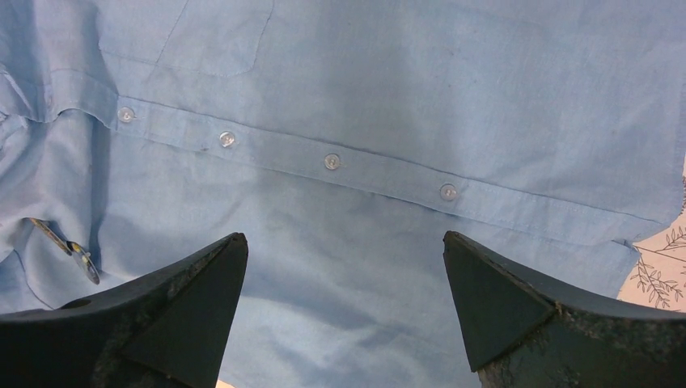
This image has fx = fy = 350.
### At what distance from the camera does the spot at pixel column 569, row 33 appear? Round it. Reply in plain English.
It's about 25 cm away.

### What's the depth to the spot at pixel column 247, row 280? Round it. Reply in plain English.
That's 28 cm.

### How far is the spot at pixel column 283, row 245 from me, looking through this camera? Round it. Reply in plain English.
Looks like 28 cm.

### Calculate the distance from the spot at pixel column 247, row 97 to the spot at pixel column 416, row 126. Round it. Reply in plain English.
About 13 cm apart.

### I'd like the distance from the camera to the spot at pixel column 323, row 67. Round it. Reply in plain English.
Estimated at 27 cm.

